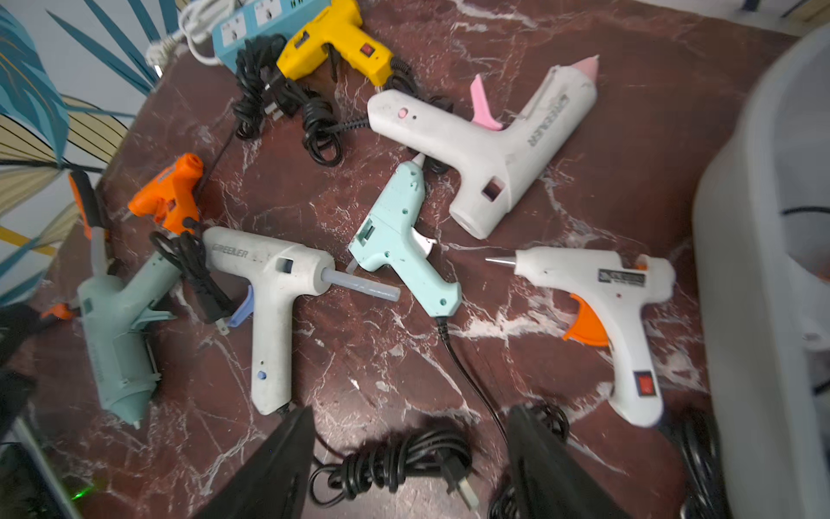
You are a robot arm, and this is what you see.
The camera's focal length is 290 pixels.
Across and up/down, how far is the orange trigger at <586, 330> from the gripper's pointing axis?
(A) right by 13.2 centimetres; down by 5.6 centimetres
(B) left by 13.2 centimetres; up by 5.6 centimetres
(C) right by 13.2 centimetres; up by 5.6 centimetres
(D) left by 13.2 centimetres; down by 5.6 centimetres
A
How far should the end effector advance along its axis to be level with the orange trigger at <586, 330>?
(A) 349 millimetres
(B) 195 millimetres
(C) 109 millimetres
C
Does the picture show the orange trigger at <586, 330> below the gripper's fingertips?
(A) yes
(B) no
B
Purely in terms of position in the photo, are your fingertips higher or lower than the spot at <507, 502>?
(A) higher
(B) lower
A
